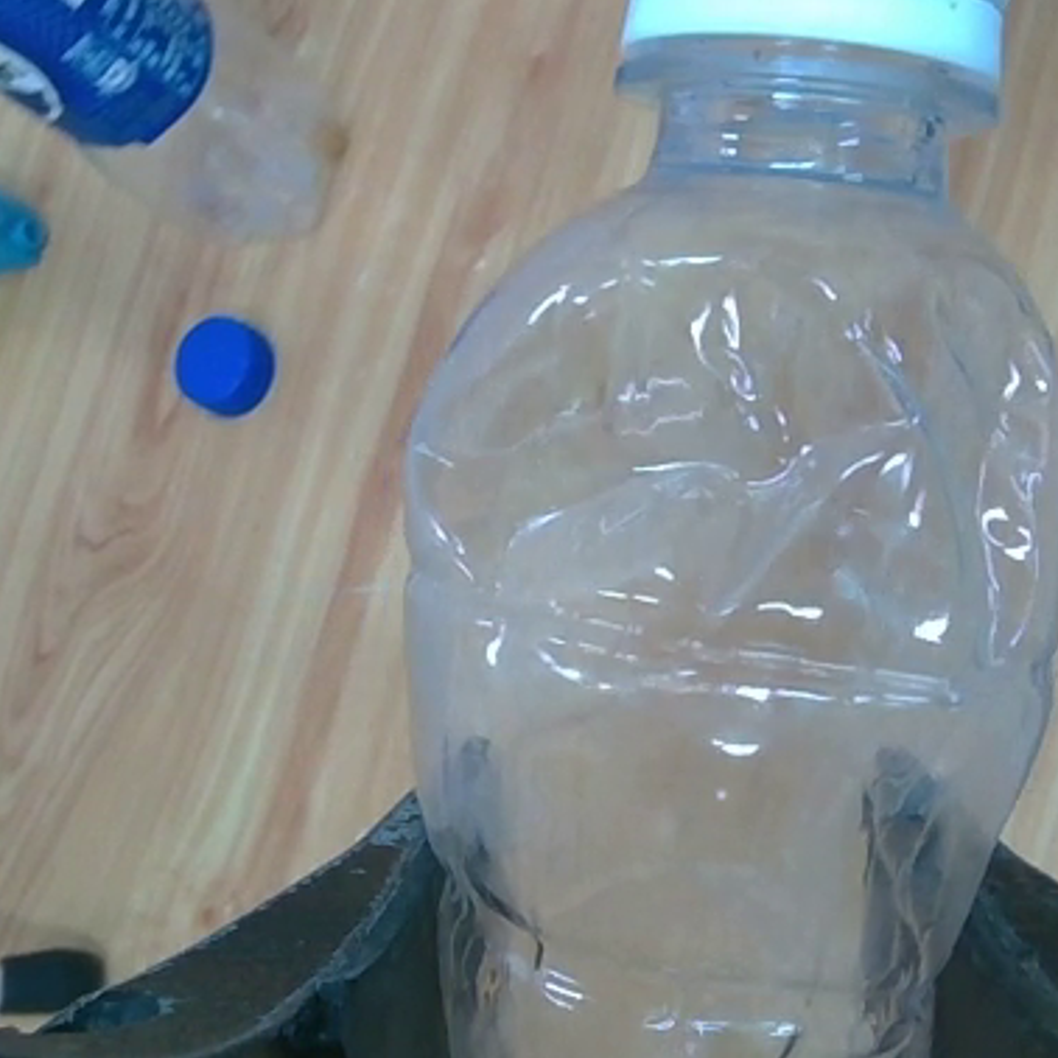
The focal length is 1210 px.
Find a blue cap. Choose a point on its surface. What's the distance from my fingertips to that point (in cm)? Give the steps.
Where the fingertips would meet: at (690, 774), depth ≈ 14.9 cm
Blue cap: at (222, 354), depth ≈ 37.4 cm
Ahead = object depth − fingertip depth = 37.4 − 14.9 = 22.5 cm
Right of the fingertips ≈ -14.7 cm
Down from the fingertips ≈ -10.4 cm
Total distance = √(ahead² + right² + down²) = √(22.5² + (-14.7)² + (-10.4)²) = 28.8 cm
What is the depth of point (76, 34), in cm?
28.8
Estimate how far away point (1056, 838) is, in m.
0.291
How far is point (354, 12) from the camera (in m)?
0.392
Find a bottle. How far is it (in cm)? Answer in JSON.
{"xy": [743, 440], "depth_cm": 8.6}
